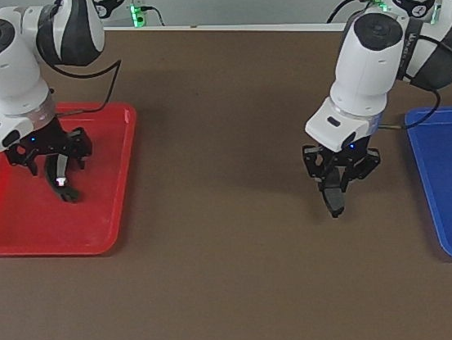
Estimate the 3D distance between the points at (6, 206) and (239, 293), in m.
0.48
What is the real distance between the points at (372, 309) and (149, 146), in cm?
53.6
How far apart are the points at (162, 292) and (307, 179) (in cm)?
35.0
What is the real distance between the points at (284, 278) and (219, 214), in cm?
17.3
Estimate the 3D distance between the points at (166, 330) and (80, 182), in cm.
34.0
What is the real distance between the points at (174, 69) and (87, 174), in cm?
32.0
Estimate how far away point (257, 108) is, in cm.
110.5
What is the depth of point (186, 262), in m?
0.90
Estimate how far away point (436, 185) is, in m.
0.99
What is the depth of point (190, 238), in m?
0.93
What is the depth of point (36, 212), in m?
0.95
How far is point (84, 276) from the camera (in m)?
0.88
